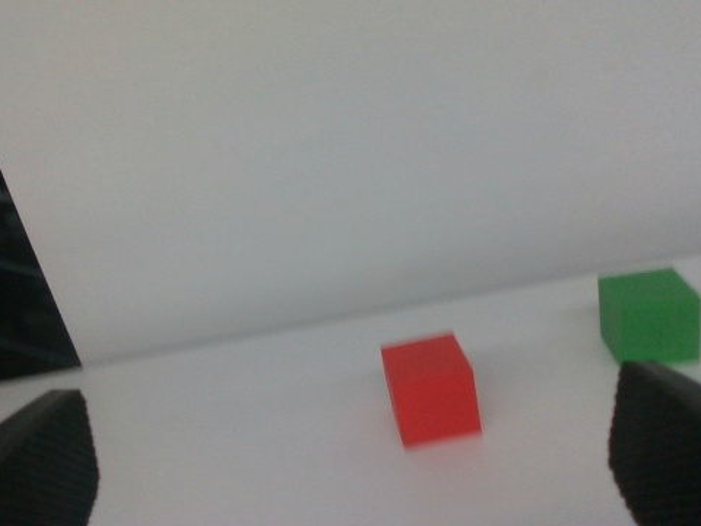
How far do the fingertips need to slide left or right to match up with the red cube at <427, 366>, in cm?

Approximately 5.8 centimeters to the right.

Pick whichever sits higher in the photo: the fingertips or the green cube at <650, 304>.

The green cube at <650, 304> is higher in the photo.

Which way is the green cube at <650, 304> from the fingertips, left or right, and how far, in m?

0.206 meters to the right.

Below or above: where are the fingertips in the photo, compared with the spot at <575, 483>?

The fingertips appear above the spot at <575, 483> in the photo.

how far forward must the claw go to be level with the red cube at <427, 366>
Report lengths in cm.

24.9 centimeters ahead.

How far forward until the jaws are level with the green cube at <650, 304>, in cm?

28.4 centimeters from the fingertips.

